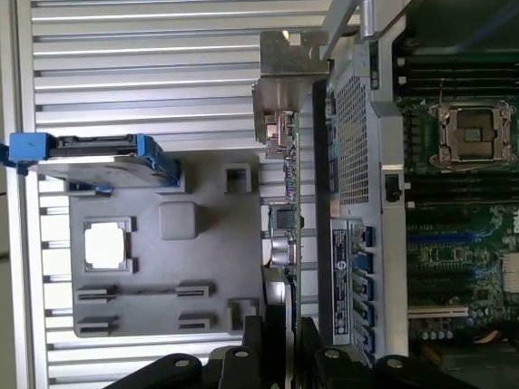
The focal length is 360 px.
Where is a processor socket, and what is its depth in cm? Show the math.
Pixel: (474, 128)
Endpoints: (472, 103), (473, 169)
Span in pixels = √((473 − 472)² + (169 − 103)²) = 66 px
Actual span ≈ 7.4 cm
Distance = focal length × actual span / span in pixels = 360 × 7.4 / 66 = 40.4 cm
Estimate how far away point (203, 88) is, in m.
0.415
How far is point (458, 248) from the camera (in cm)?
40.2
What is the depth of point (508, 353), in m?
0.363
